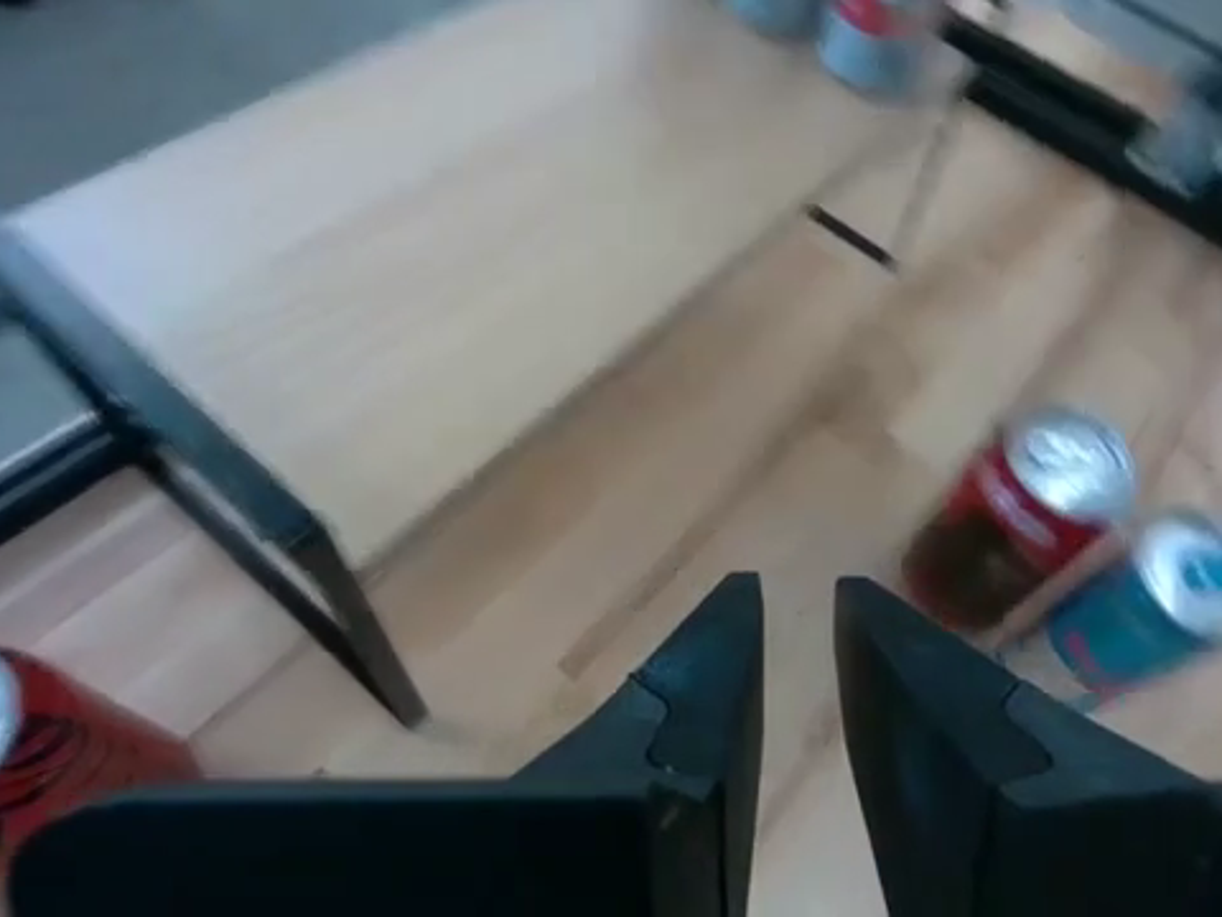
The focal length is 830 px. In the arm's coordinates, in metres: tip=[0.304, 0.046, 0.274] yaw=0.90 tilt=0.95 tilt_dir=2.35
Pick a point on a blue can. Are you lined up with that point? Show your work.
Blue can: pixel (1172, 602)
Where the gripper would land if lowered vertically: (636, 885)
Error right in the picture: about 0.175 m
Error up in the picture: about 0.077 m
Picture right, in the arm's axes = (cos(yaw), sin(yaw)) = (cos(0.90), sin(0.90)) = (0.622, 0.783)
Picture up, in the arm's axes = (-sin(yaw), cos(yaw)) = (-0.783, 0.622)
Move = error right * picture right + error up * picture up = 0.175 * (0.622, 0.783) + 0.077 * (-0.783, 0.622) = (0.049, 0.185) m
Target = tip + move = (0.304, 0.046) + (0.049, 0.185) = (0.353, 0.231) m
Distance to move = sqrt(0.049^2 + 0.185^2) = 0.191 m
Lined up (within 0.02 m)? 0.191 >= 0.02, so no
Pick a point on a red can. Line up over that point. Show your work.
Red can: pixel (1042, 492)
Where the gripper would land if lowered vertically: (636, 885)
Error right in the picture: about 0.140 m
Error up in the picture: about 0.126 m
Picture right, in the arm's axes = (cos(yaw), sin(yaw)) = (cos(0.90), sin(0.90)) = (0.622, 0.783)
Picture up, in the arm's axes = (-sin(yaw), cos(yaw)) = (-0.783, 0.622)
Move = error right * picture right + error up * picture up = 0.140 * (0.622, 0.783) + 0.126 * (-0.783, 0.622) = (-0.012, 0.188) m
Target = tip + move = (0.304, 0.046) + (-0.012, 0.188) = (0.292, 0.234) m
Distance to move = sqrt((-0.012)^2 + 0.188^2) = 0.188 m
Lined up before moving (within 0.02 m)? 0.188 >= 0.02, so no
